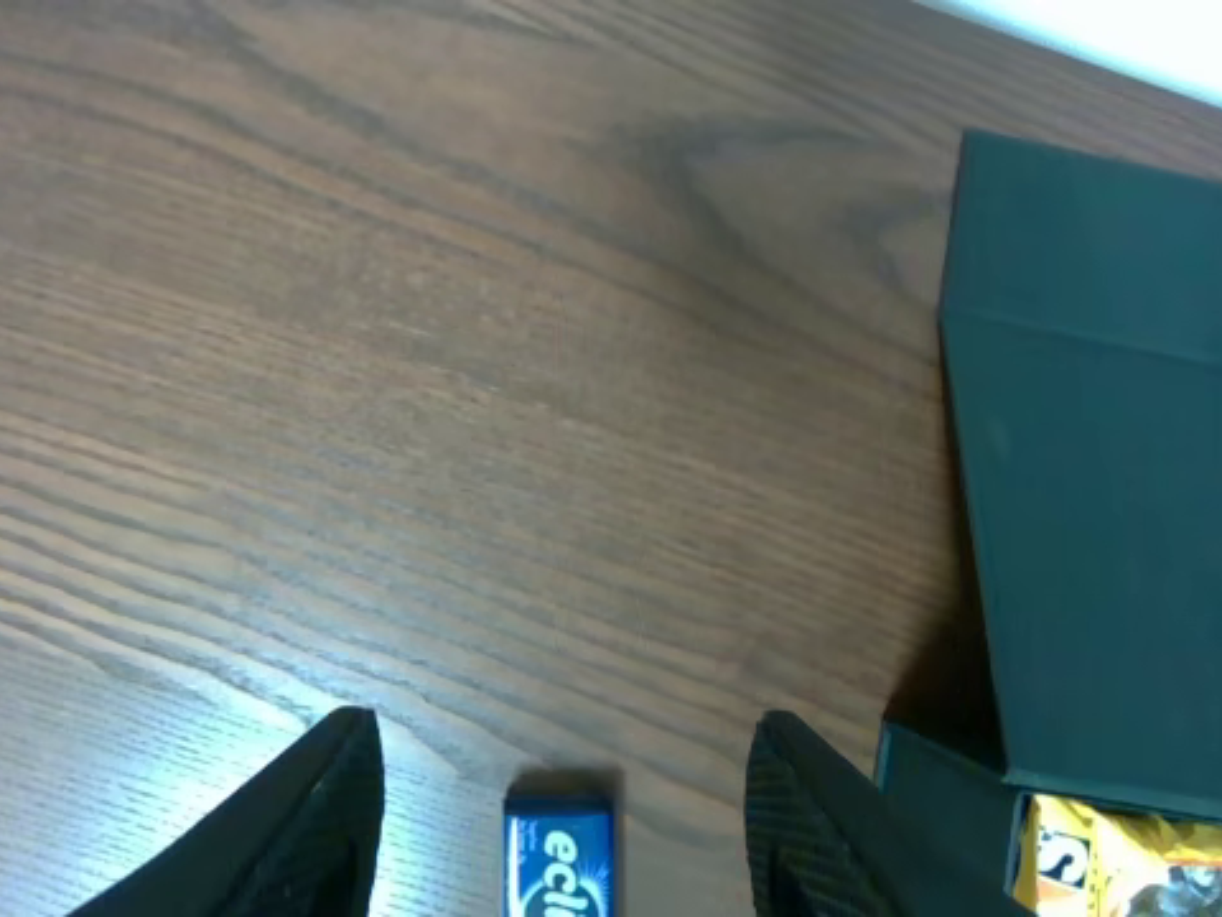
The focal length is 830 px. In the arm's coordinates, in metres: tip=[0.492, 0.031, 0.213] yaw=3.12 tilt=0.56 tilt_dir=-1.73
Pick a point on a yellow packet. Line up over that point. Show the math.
Yellow packet: pixel (1108, 864)
Spot straight below the gripper: (504, 605)
Offset right in the image ≈ 0.194 m
Offset up in the image ≈ -0.077 m
Image right, in the arm's axes = (cos(yaw), sin(yaw)) = (cos(3.12), sin(3.12)) = (-1.000, 0.022)
Image up, in the arm's axes = (-sin(yaw), cos(yaw)) = (-0.022, -1.000)
Move = offset right · image right + offset up · image up = 0.194 · (-1.000, 0.022) + (-0.077) · (-0.022, -1.000) = (-0.192, 0.081) m
Target = tip + move = (0.492, 0.031) + (-0.192, 0.081) = (0.300, 0.112) m
Length of the move = √((-0.192)² + 0.081²) = 0.208 m
Lined up before moving (within 0.02 m)? 0.208 ≥ 0.02, so no
